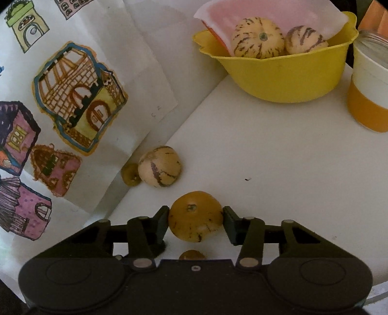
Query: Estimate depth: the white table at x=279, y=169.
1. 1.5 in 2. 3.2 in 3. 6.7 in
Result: 3.
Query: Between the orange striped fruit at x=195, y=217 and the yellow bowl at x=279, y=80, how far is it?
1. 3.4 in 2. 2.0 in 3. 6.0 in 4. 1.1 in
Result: 3.
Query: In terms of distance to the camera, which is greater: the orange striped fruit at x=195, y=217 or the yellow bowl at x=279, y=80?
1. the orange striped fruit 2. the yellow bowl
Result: 2.
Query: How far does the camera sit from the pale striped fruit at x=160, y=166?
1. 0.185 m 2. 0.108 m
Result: 1.
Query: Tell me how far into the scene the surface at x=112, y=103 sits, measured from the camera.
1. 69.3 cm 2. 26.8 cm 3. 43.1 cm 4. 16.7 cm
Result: 4.
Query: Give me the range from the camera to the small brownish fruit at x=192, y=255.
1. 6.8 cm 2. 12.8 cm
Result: 2.
